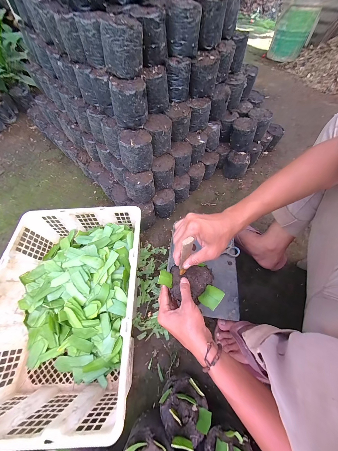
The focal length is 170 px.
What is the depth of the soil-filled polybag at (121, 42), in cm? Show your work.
Edge pixels: (122, 14), (122, 78)
Physical size ≈ 16.1 cm
Apparent size = 78 - 14 = 64 px
Depth = focal length × physical size / apparent size = 170 × 16.1 / 64 = 42.8 cm
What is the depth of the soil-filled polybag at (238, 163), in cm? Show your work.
Edge pixels: (233, 150), (233, 179)
Physical size ≈ 12.8 cm
Apparent size = 179 - 150 = 29 px
Depth = focal length × physical size / apparent size = 170 × 12.8 / 29 = 75.0 cm
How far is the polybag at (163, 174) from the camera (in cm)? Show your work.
Edge pixels: (164, 154), (164, 189)
Physical size ≈ 12.6 cm
Apparent size = 189 - 154 = 35 px
Depth = focal length × physical size / apparent size = 170 × 12.6 / 35 = 61.2 cm
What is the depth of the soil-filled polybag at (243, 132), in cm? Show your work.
Edge pixels: (244, 117), (244, 152)
Physical size ≈ 14.5 cm
Apparent size = 152 - 117 = 35 px
Depth = focal length × physical size / apparent size = 170 × 14.5 / 35 = 70.4 cm
